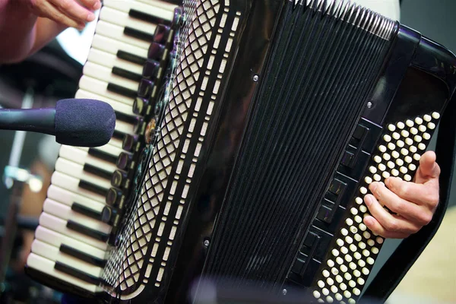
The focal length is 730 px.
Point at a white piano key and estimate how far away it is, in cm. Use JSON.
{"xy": [56, 273], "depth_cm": 130.9}
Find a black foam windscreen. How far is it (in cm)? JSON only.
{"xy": [83, 122], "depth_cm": 87.6}
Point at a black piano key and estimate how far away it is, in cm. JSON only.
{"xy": [83, 256], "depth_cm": 130.0}
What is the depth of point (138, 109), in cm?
126.6
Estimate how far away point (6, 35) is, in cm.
143.6
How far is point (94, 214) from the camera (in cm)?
129.7
